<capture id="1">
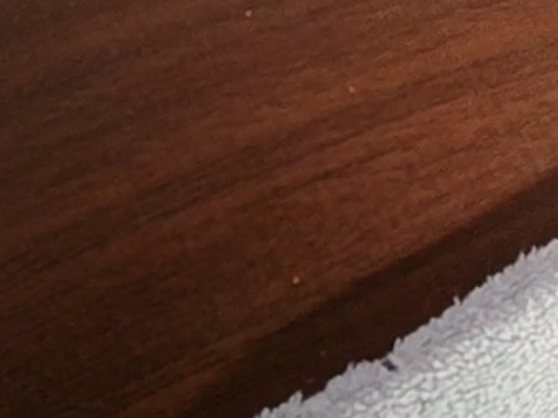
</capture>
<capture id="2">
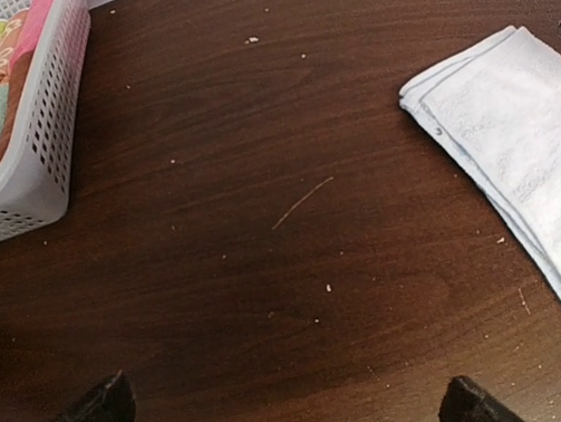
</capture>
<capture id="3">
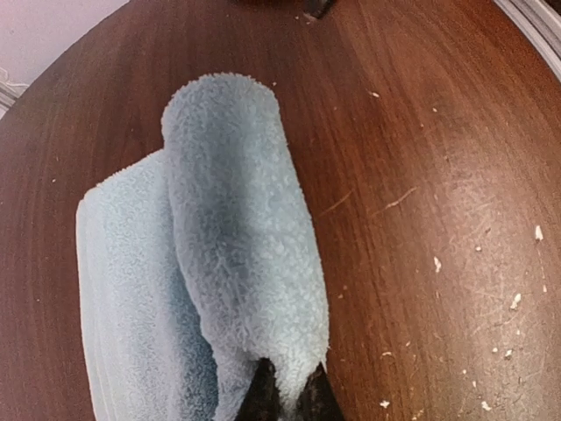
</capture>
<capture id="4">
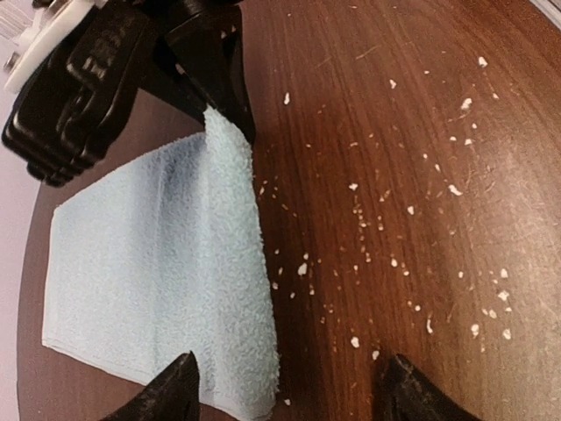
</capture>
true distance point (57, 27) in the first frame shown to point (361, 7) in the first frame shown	70 mm
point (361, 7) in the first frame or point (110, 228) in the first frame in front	point (110, 228) in the first frame
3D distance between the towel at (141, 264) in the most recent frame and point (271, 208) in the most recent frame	99 mm
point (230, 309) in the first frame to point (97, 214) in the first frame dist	32 mm
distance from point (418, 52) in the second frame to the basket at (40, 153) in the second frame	315 mm
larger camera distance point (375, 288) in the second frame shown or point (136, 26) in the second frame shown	point (136, 26) in the second frame shown
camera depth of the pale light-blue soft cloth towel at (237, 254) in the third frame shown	90 mm
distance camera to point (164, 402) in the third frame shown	125 mm
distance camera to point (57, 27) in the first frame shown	116 mm
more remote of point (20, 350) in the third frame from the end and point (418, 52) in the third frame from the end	point (418, 52) in the third frame from the end
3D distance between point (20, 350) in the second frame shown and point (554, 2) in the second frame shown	642 mm
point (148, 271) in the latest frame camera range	173 mm
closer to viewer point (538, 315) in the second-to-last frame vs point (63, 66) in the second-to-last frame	point (538, 315) in the second-to-last frame
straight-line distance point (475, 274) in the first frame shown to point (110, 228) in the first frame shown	77 mm
